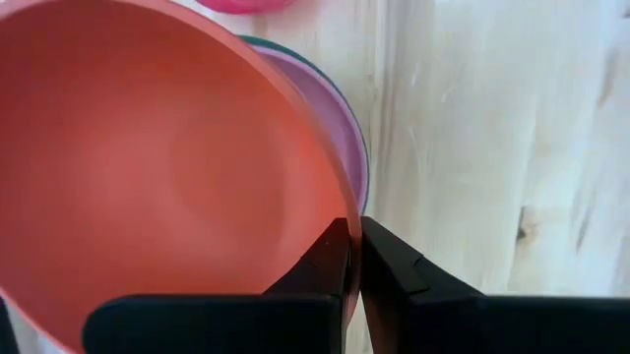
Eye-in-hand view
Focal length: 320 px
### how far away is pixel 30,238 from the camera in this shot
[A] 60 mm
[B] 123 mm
B

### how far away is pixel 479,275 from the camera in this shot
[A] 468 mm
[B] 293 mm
B

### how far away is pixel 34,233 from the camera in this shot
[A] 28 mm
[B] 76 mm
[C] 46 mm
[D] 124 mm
D

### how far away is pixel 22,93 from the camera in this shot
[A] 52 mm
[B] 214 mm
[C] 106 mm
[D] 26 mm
C

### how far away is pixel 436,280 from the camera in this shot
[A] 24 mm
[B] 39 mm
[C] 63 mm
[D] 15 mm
C

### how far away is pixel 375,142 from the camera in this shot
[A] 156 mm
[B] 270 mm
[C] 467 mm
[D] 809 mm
B

